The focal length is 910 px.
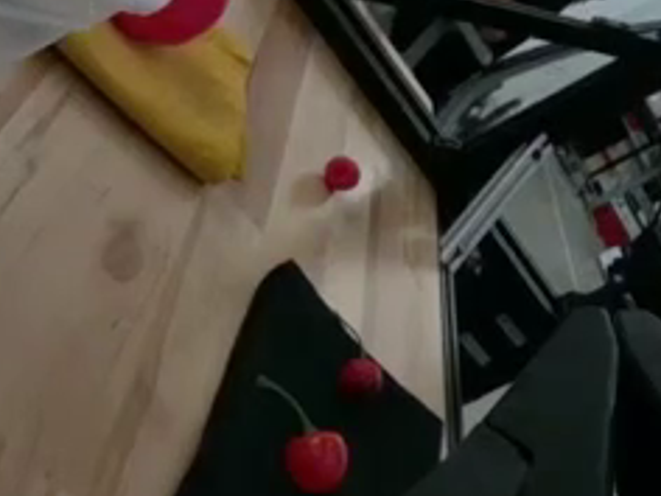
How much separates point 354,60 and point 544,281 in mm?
323

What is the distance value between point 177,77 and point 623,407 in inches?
16.22

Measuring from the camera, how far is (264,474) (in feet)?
1.272

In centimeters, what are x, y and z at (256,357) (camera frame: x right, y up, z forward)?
(-3.0, -4.8, 42.5)

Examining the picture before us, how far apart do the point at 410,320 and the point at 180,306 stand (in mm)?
246

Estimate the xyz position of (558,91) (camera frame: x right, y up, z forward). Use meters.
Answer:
(0.202, 0.140, 0.784)

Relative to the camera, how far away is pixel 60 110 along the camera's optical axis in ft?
1.338

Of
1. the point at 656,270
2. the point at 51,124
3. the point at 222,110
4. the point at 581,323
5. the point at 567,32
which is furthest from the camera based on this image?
the point at 656,270

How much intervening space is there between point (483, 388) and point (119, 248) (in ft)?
2.061

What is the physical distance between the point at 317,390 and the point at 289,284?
0.194 ft

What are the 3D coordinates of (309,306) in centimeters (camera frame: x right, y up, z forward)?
(-0.8, -3.0, 47.9)

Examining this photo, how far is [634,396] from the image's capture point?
83mm

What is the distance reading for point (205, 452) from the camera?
0.370 meters

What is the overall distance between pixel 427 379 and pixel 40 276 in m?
0.308

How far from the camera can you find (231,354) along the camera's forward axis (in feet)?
1.395

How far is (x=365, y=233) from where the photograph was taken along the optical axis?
0.632 metres

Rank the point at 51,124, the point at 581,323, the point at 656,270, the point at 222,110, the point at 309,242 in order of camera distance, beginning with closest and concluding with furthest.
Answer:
the point at 581,323 → the point at 51,124 → the point at 222,110 → the point at 309,242 → the point at 656,270

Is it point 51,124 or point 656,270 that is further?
point 656,270

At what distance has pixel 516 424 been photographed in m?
0.073

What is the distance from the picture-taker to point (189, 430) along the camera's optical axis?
376 millimetres

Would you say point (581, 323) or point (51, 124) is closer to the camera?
point (581, 323)

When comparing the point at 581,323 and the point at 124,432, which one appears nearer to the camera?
the point at 581,323

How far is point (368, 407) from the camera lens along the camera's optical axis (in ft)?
1.548
